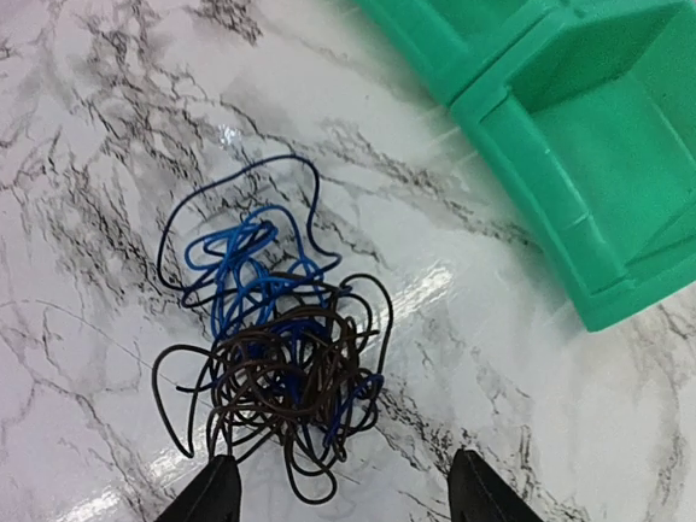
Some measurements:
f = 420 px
How far into the scene is the point at (362, 166), counting from the camera? Report lengths in mm. A rough figure will do. Digits only. 202
Estimate how far from the lens the point at (473, 288) is. Report lengths in mm. A rough figure will do. Digits only. 187
is the point at (316, 386) behind the point at (177, 51) depth-wise Nope
Which one is more distant from the lens: the point at (422, 434) or the point at (680, 172)? point at (680, 172)
Give me the depth of the point at (493, 239). Report lengths in mm. A rough figure will do. Digits only. 194
